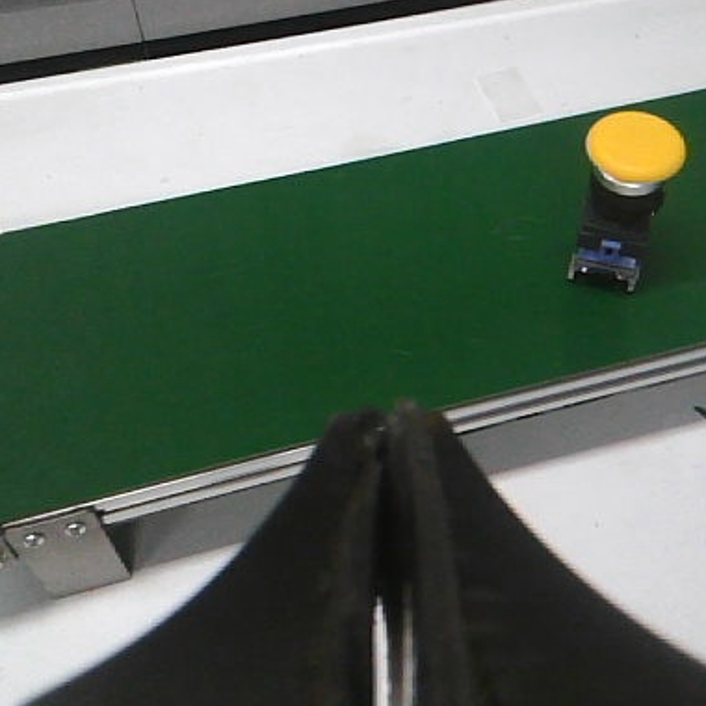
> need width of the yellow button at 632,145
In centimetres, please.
~3.6cm
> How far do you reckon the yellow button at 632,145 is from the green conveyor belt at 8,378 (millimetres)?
~271mm
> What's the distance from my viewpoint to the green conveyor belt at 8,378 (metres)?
~0.383m
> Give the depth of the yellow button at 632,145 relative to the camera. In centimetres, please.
~35.2cm
